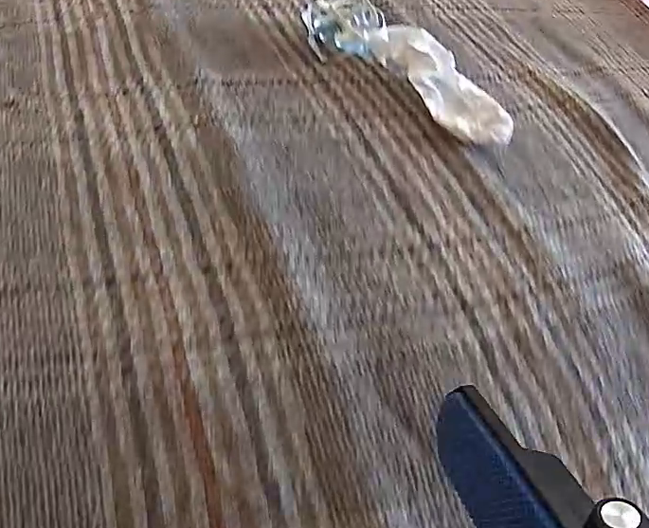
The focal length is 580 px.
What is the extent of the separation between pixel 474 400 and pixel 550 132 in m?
0.23

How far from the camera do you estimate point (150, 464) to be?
15.6cm

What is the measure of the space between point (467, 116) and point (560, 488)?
218 millimetres

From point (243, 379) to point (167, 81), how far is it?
154 mm

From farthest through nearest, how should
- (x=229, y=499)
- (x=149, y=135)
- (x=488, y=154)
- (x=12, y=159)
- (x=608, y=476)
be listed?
(x=488, y=154) → (x=149, y=135) → (x=12, y=159) → (x=608, y=476) → (x=229, y=499)

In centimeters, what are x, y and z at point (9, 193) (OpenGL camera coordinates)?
(-12.1, 2.7, -20.1)

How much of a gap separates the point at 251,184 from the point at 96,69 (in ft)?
0.34

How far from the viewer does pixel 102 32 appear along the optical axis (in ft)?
0.91

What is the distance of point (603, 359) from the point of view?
0.21m

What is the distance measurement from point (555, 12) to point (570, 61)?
0.256ft

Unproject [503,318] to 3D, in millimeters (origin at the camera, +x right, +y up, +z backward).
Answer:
(68, -21, -214)

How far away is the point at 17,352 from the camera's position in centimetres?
16.6

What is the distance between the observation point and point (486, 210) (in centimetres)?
24.8

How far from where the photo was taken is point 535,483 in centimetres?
8.4

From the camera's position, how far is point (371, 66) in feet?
0.98

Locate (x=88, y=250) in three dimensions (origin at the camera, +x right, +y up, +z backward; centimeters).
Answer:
(-8.3, 0.4, -19.4)

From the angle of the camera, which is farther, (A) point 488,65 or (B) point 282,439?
(A) point 488,65

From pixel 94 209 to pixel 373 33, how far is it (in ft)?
0.54

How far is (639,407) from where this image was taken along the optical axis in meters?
0.20

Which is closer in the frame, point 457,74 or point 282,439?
point 282,439

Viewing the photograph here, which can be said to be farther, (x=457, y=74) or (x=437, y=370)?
(x=457, y=74)

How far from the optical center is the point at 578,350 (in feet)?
0.70

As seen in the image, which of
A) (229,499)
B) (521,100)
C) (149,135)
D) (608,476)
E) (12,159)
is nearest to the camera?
(229,499)
